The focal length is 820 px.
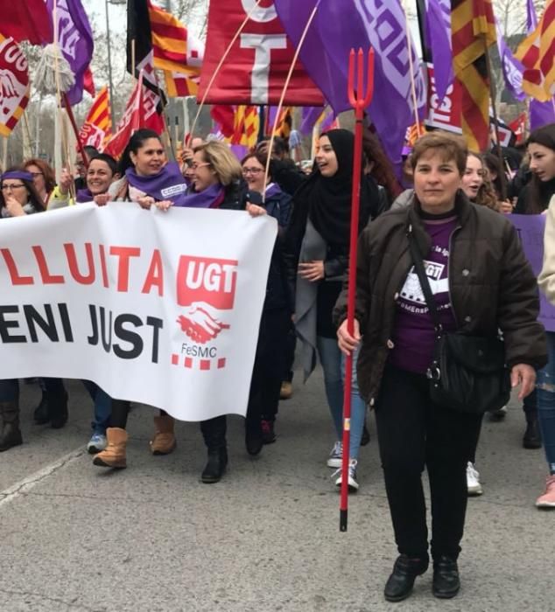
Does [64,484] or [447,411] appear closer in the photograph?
[447,411]

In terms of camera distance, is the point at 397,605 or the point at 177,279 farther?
the point at 177,279

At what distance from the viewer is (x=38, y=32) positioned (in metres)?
6.76

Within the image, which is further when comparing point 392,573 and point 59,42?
point 59,42

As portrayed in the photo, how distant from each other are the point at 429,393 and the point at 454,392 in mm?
166

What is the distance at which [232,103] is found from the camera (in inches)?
231

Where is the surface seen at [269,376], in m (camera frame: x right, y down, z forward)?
(-0.05, 0.44, 5.05)

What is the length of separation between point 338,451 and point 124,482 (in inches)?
47.7

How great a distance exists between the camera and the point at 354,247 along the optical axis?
3.11 meters

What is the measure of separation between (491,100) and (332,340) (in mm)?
1995

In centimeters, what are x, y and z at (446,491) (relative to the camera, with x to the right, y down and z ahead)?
(65, 72, 314)

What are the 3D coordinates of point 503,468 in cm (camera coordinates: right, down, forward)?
(129, 93, 467)

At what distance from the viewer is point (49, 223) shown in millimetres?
4820

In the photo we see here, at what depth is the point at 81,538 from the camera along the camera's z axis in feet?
12.3

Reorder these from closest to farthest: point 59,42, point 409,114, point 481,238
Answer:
1. point 481,238
2. point 409,114
3. point 59,42

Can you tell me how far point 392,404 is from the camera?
3080 millimetres

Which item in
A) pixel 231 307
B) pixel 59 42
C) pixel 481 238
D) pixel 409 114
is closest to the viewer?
pixel 481 238

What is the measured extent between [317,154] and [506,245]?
1.68 meters

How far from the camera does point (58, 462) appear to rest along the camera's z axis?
15.9 ft

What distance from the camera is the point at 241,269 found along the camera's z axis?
4.43 metres

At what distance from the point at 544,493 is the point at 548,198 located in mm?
1561

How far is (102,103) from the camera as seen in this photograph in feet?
37.4

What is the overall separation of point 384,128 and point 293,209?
916 mm
